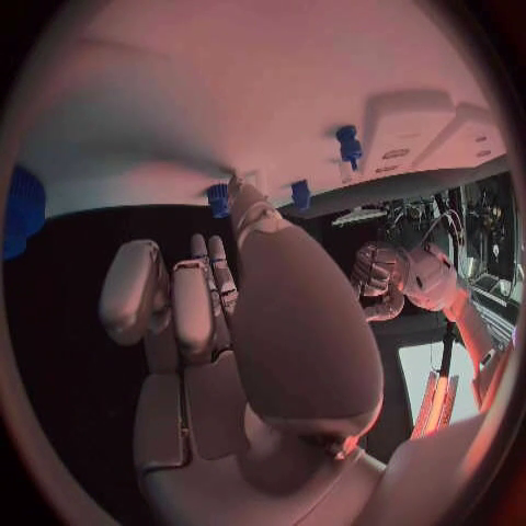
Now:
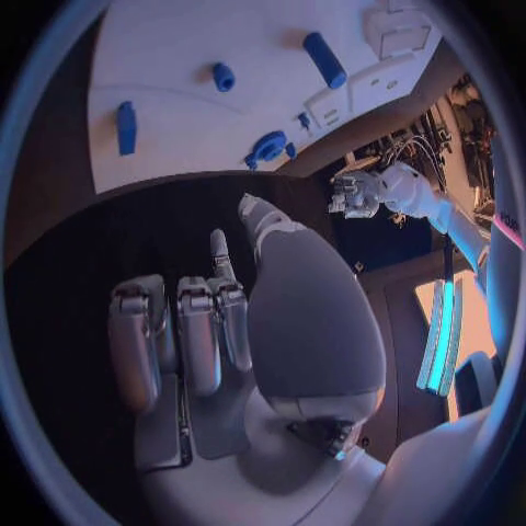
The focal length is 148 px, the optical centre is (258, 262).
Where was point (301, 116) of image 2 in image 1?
[347, 134]
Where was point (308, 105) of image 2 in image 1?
[374, 112]
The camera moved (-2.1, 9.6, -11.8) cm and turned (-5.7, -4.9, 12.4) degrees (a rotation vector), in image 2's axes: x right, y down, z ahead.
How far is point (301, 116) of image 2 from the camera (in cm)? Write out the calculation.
Same point in image 1: (347, 134)
Lens distortion: too large to triangulate
Depth by eye ≈ 17.3 cm
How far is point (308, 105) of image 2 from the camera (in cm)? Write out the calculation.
Same point in image 1: (374, 112)
Lens distortion: too large to triangulate
Depth by eye ≈ 15.2 cm
